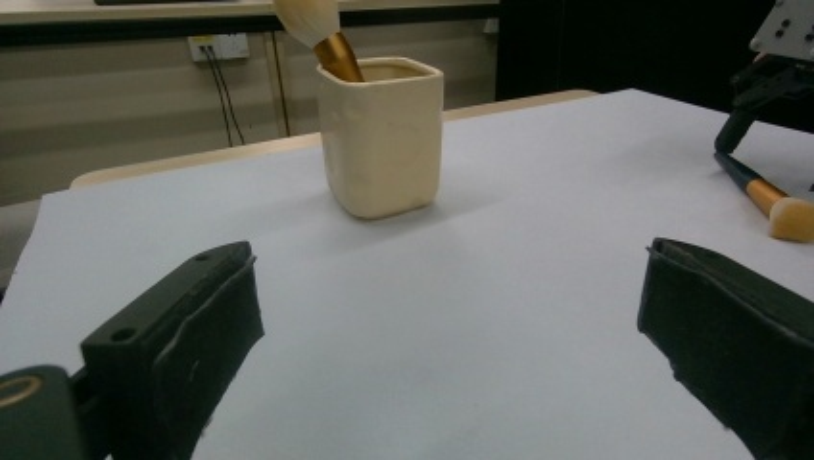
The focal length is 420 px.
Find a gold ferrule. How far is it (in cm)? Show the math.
Location: (335, 52)
Edges: (325, 68), (355, 54)
Size in the image = √((355 − 325)² + (68 − 54)²) = 33 px
Real size ≈ 2.4 cm
Distance from the camera = focal length × real size / size in the image = 420 × 2.4 / 33 = 30.5 cm
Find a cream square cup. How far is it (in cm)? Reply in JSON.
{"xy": [381, 114], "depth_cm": 28.9}
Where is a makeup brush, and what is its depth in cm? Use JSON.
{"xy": [790, 211], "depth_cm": 31.1}
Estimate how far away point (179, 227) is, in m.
0.332
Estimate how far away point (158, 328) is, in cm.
6.2
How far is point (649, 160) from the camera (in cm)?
44.4
